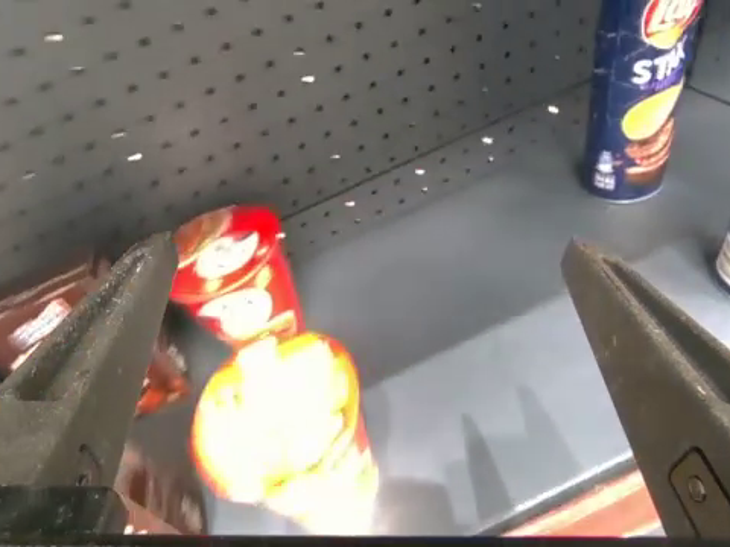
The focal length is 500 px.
If you measured straight from pixel (239, 459) to pixel (689, 439) with a ruler, what would you get?
around 8.0 in
What's the depth to pixel (364, 128)?
around 17.0 in
In the actual world, pixel (157, 426) is how far from pixel (204, 366)?
around 2.3 in
closest to cam between pixel (239, 459) and pixel (228, 131)?
pixel (239, 459)
If you stretched a string from pixel (228, 131) straight to pixel (364, 128), how long would it be?
around 4.6 in
